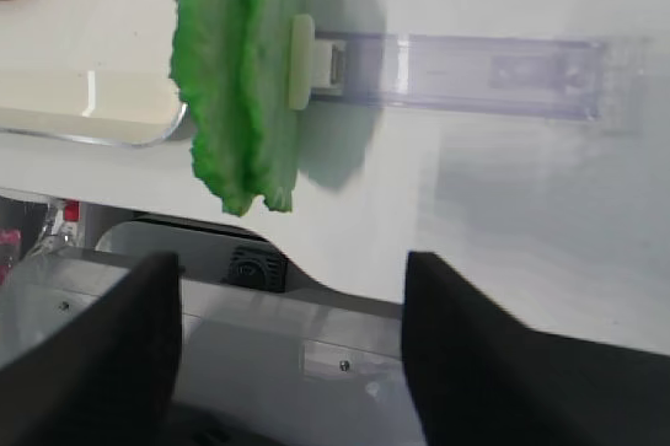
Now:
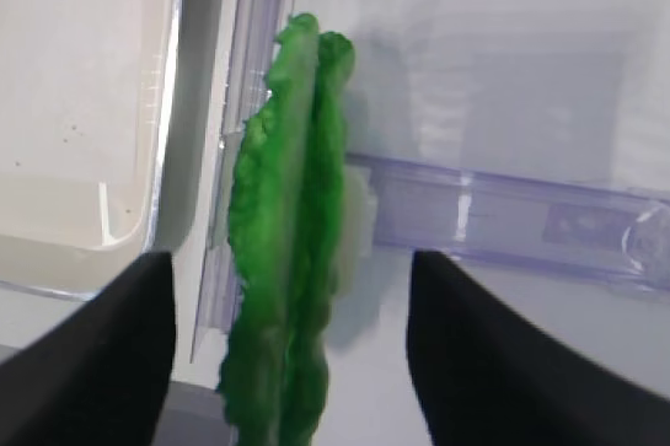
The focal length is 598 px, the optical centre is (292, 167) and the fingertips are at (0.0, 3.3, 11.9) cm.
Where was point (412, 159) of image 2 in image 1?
[378, 31]
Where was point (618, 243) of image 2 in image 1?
[552, 83]
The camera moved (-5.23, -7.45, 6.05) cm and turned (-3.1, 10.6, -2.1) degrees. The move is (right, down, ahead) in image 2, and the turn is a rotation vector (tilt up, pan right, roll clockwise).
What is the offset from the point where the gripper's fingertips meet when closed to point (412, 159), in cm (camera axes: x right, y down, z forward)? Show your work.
In image 1: (378, 31)
Lens distortion: small
Corrected for the turn = (378, 31) rotated by (3.1, -10.6, 2.1) degrees = (273, -1)
Parallax in y = -1 - 159 = -160 px
Pixels from centre = -1 - 167 = -168 px
Depth = (focal length × move down - pixels from centre × move ahead) / parallax = (598 × (-7.45) - (-168) × 6.05) / (-160) = (-4455.1 - (-1016.4)) / (-160) = -3438.7 / (-160) = 21.5 cm
Right of the camera = (x - centre x) × depth / focal length = (412 - 292) × 21.5 / 598 = 4.3 cm
Down from the camera = (y - centre y) × depth / focal length = (159 - 167) × 21.5 / 598 = -0.3 cm
From the fingertips = (right, down, depth) - fingertips = (4.3, -0.3, 21.5) - (0.0, 3.3, 11.9) = (4.3, -3.6, 9.6) cm
Between the fingers? no
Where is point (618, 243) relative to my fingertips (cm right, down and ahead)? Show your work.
In image 1: (552, 83)
Lens distortion: small
Corrected for the turn = (552, 83) rotated by (3.1, -10.6, 2.1) degrees = (434, 63)
Parallax in x = 434 - 618 = -184 px
Pixels from centre = 434 - 292 = 142 px
Depth = (focal length × move right - pixels from centre × move ahead) / parallax = (598 × (-5.23) - 142 × 6.05) / (-184) = (-3127.54 - 859.1) / (-184) = -3986.64 / (-184) = 21.7 cm
Right of the camera = (x - centre x) × depth / focal length = (618 - 292) × 21.7 / 598 = 11.8 cm
Down from the camera = (y - centre y) × depth / focal length = (243 - 167) × 21.7 / 598 = 2.8 cm
From the fingertips = (right, down, depth) - fingertips = (11.8, 2.8, 21.7) - (0.0, 3.3, 11.9) = (11.8, -0.5, 9.8) cm
Between the fingers? no
